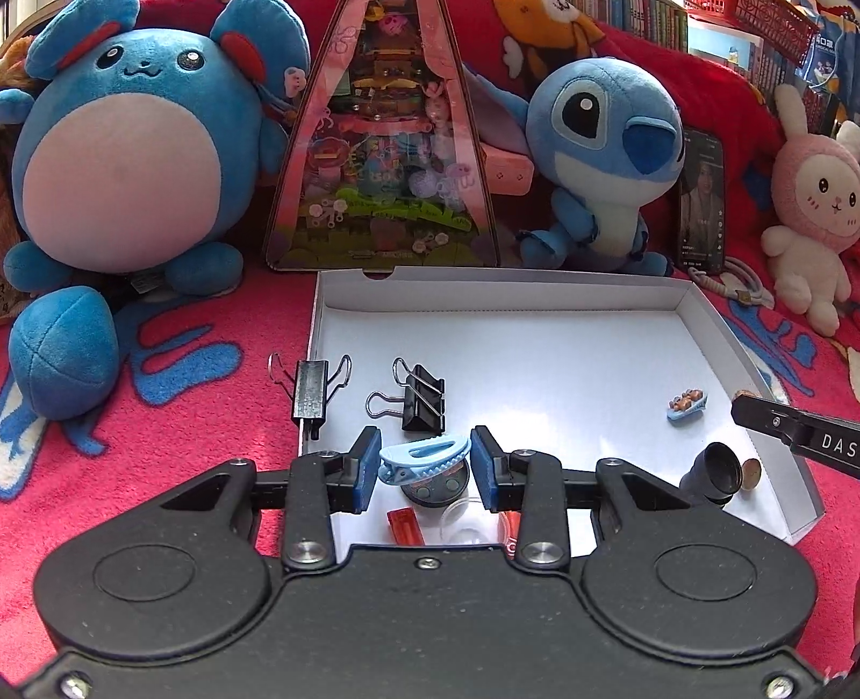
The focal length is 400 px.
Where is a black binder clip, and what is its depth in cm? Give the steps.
Location: (422, 398)
Edges: (402, 424), (425, 368)
Size in the image = √((425 - 402)² + (424 - 368)²) = 61 px
Actual size ≈ 3.2 cm
Distance = focal length · actual size / size in the image = 400 · 3.2 / 61 = 21.0 cm
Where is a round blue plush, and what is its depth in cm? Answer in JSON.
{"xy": [124, 156], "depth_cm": 16.6}
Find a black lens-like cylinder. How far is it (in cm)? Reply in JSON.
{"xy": [712, 473], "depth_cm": 17.1}
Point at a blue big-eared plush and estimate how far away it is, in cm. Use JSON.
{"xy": [602, 151], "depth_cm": 24.1}
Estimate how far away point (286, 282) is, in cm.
28.2
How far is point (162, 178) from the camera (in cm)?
18.8
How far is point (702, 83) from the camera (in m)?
0.295
